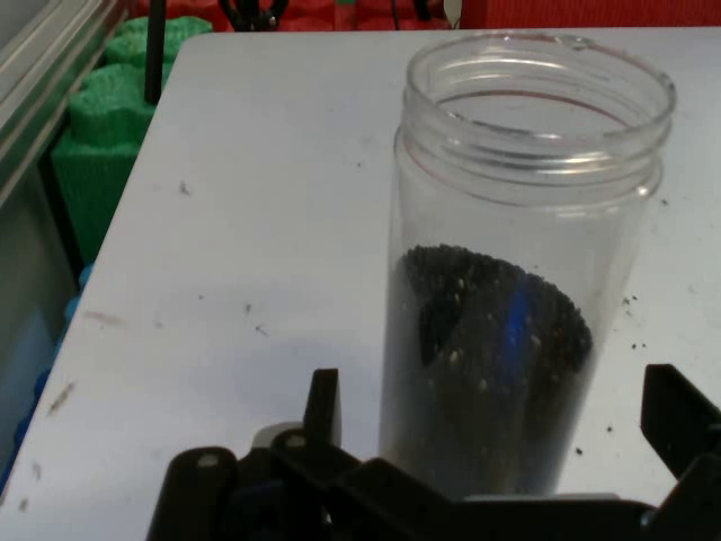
### the depth at point (71, 346)?
(A) 0.343 m
(B) 0.181 m
A

### the depth at the lidless upright jar at (513, 282)?
(A) 0.033 m
(B) 0.162 m
(C) 0.056 m
(D) 0.095 m
B

### the depth at point (58, 521)?
(A) 0.268 m
(B) 0.556 m
A

### the depth at point (58, 469)?
(A) 0.089 m
(B) 0.160 m
(C) 0.050 m
(D) 0.286 m
D

### the depth at point (641, 168)?
(A) 0.094 m
(B) 0.151 m
B

